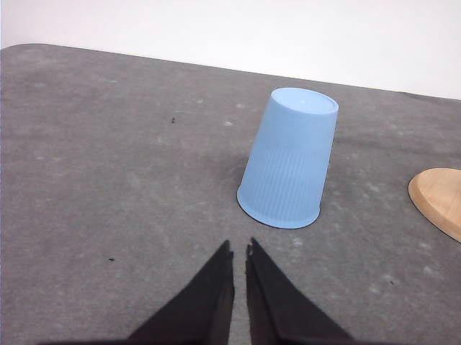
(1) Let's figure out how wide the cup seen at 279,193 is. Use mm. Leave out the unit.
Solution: 68
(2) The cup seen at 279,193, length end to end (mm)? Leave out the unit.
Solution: 127
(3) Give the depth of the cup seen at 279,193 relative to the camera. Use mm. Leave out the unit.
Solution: 287
